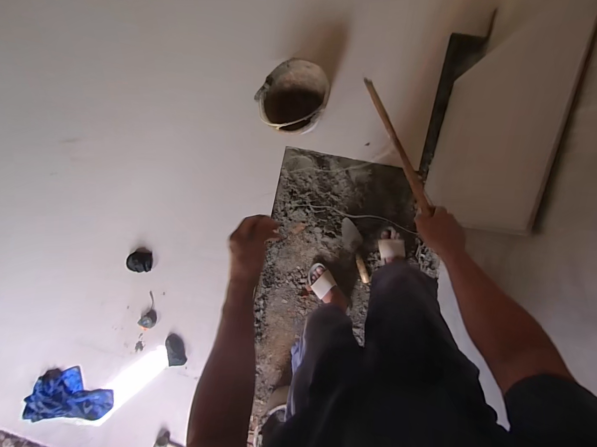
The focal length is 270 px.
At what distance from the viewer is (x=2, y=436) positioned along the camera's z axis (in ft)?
4.857

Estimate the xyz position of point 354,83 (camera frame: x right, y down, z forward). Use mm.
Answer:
(240, -603, 1158)

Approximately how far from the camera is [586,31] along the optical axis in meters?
0.570

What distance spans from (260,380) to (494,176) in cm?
126.1

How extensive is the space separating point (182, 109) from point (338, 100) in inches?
53.77

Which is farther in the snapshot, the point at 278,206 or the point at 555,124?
the point at 278,206

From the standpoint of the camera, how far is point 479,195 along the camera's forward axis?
744 millimetres

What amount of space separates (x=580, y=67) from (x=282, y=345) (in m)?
1.346

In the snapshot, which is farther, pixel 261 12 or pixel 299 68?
pixel 261 12

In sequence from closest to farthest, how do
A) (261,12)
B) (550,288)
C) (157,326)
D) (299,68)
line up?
1. (550,288)
2. (299,68)
3. (157,326)
4. (261,12)

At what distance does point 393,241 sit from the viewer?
1131 mm

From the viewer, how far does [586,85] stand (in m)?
0.557

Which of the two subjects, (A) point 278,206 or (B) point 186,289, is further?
(B) point 186,289

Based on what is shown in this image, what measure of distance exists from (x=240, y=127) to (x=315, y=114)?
3.086 feet

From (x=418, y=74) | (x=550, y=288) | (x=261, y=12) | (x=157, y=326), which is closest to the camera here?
(x=550, y=288)

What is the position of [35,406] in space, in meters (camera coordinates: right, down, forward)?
(-1.332, 0.928, 1.364)

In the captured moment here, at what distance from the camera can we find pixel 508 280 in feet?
2.150

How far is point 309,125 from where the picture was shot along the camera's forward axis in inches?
40.78

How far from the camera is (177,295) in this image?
4.610 ft

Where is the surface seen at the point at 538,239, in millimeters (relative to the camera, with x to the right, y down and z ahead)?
(524, 34, 588)

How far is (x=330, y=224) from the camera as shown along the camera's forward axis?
1201 millimetres

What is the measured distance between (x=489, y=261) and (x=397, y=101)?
2.578ft

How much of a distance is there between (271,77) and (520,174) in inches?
34.92
